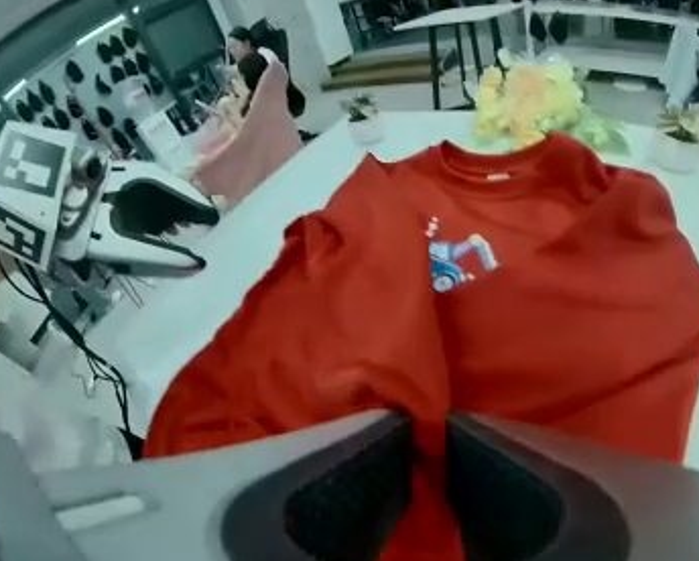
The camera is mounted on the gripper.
When you look at this picture and think about how far things are from the camera, which would you say is nearer, the surface at 183,35 or the surface at 242,135?
1. the surface at 242,135
2. the surface at 183,35
Answer: 1
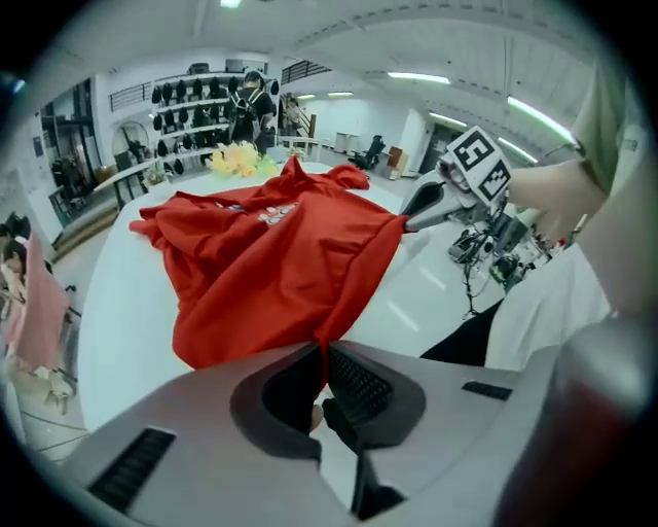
When you look at this picture and think about how far things are from the camera, which would you say is nearer, the surface at 412,174 or the surface at 440,291?
1. the surface at 412,174
2. the surface at 440,291
Answer: 2
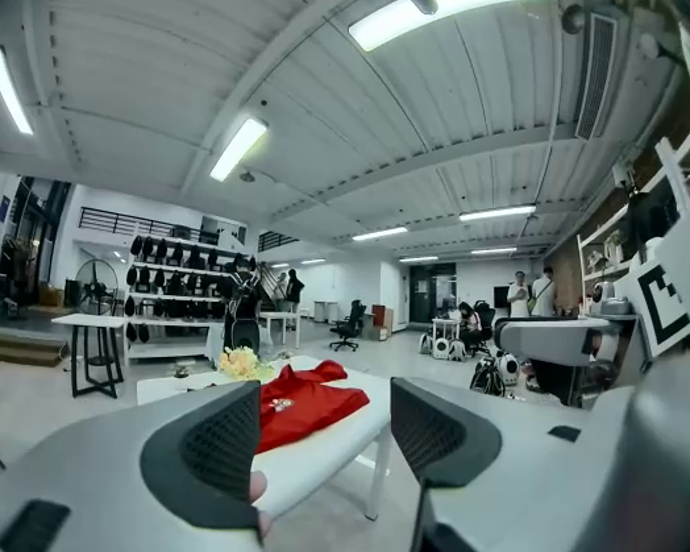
When you look at this picture and think about how far things are from the camera, which would you say is nearer, the surface at 240,357 or the surface at 163,249?
1. the surface at 163,249
2. the surface at 240,357
Answer: 2
